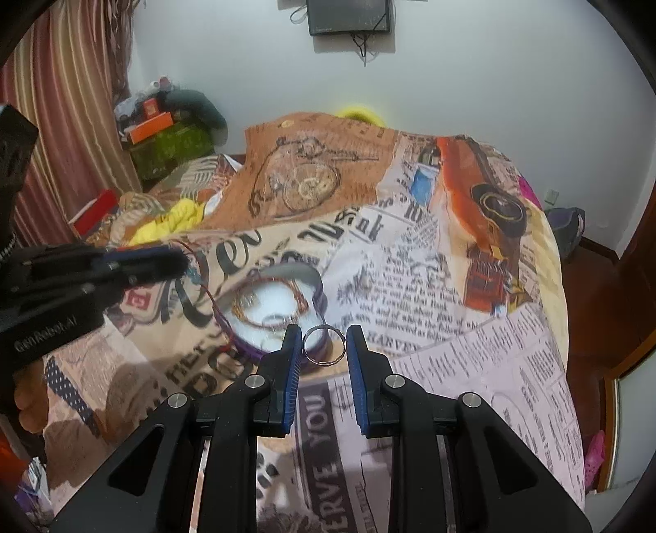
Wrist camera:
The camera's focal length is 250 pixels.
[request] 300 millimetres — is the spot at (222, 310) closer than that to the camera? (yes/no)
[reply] Yes
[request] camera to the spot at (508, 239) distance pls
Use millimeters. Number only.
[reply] 403
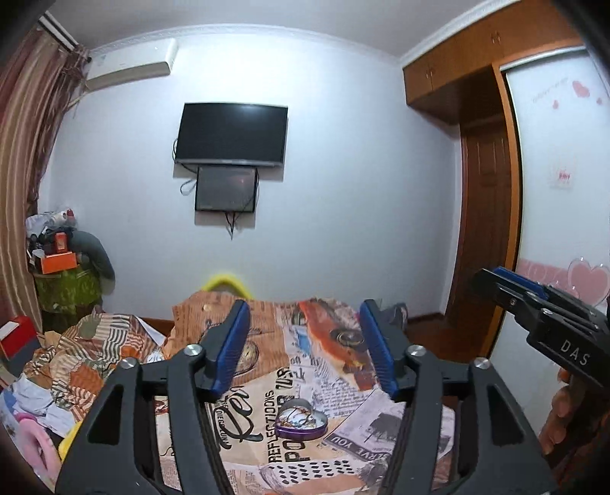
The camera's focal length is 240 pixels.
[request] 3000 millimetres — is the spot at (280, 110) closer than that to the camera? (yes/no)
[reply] Yes
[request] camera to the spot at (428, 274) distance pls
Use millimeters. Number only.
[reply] 1989
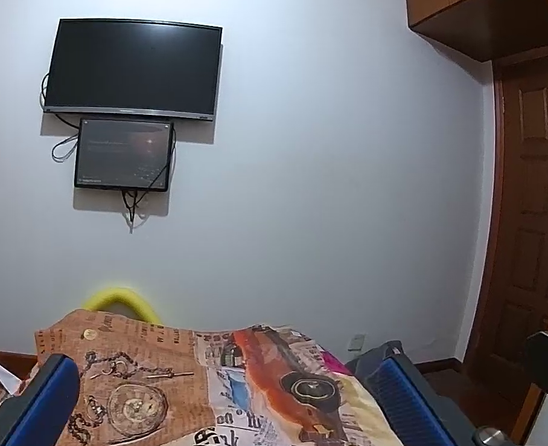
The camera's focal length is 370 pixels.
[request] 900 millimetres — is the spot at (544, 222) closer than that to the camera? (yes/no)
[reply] No
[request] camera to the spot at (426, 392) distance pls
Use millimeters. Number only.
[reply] 95
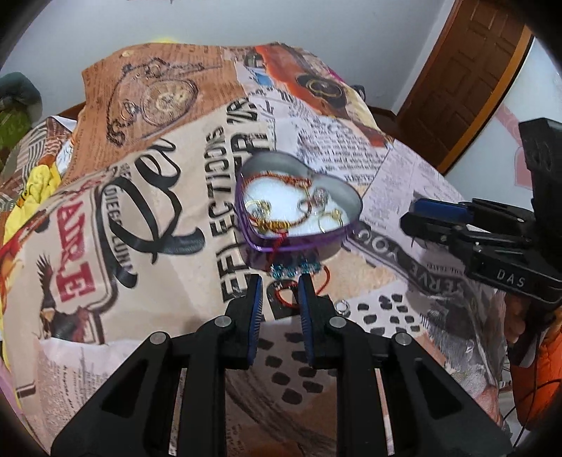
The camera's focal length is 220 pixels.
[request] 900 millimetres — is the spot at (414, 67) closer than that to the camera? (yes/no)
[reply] No
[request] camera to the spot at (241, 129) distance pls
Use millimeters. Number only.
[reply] 216
